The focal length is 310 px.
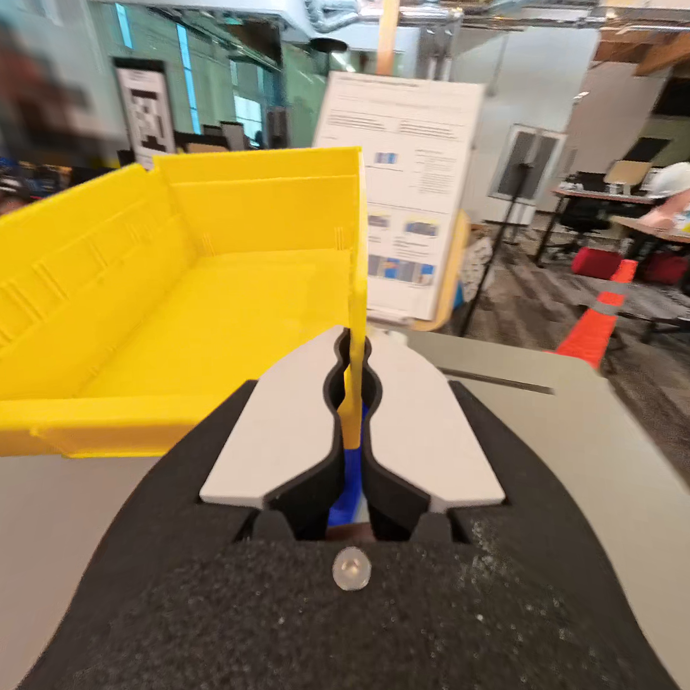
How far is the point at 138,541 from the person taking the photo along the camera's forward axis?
0.185ft

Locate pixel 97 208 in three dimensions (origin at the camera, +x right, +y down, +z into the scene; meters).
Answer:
(-0.185, -0.103, 0.245)

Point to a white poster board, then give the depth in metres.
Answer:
(410, 162), 0.573 metres

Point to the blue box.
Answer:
[347, 492]

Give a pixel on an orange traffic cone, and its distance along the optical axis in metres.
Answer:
[595,323], 1.694 metres

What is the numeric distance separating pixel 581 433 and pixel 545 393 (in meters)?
0.106

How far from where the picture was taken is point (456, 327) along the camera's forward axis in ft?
7.617

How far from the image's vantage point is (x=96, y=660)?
0.041 m

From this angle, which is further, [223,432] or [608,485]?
[608,485]

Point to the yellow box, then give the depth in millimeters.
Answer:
(185, 303), 296 millimeters

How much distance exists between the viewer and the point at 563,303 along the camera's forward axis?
2.908 m

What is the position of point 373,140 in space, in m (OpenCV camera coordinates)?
(0.055, -0.378, 0.586)

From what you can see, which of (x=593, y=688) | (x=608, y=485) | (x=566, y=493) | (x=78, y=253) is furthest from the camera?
(x=608, y=485)

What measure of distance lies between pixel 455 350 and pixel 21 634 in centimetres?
74.8

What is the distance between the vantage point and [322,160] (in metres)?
0.316

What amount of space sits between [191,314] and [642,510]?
0.616 meters

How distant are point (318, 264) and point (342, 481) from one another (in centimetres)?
28.9

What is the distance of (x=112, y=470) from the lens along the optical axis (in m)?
0.411

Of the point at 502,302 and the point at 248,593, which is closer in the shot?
the point at 248,593

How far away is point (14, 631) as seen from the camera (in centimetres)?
27.6

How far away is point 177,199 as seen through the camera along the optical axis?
0.336 m
